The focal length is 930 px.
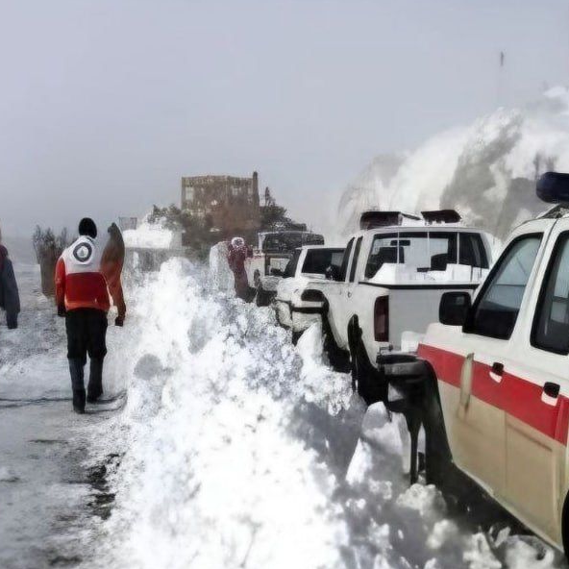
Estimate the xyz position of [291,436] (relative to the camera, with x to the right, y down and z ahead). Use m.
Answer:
(0.05, 1.04, 6.34)

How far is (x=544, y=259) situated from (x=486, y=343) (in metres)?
0.63

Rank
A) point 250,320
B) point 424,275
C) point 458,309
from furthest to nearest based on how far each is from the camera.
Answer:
point 250,320, point 424,275, point 458,309

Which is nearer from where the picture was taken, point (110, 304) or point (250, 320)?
point (110, 304)

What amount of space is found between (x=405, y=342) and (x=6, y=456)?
340cm

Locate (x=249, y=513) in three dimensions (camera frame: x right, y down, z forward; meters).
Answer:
(-0.20, 1.30, 5.23)

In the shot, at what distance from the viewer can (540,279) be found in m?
4.37

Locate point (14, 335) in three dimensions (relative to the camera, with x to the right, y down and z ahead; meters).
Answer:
(-4.68, 0.90, 16.35)

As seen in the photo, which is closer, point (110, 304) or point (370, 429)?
point (370, 429)

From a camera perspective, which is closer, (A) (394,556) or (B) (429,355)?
(A) (394,556)

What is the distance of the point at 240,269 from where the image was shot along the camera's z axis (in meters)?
25.7

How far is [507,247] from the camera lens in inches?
193

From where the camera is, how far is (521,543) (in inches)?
201

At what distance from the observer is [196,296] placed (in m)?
17.1

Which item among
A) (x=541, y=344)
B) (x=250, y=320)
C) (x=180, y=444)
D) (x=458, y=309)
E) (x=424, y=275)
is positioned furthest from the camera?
(x=250, y=320)

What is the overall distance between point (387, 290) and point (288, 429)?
10.4 ft

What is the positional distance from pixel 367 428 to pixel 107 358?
6594 millimetres

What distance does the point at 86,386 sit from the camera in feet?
36.9

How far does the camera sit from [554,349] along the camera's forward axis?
13.0 feet

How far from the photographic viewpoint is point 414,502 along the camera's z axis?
5.72 meters

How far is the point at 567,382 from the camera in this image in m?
3.68

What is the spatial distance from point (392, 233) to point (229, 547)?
6391 millimetres

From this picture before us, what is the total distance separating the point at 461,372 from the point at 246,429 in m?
2.07
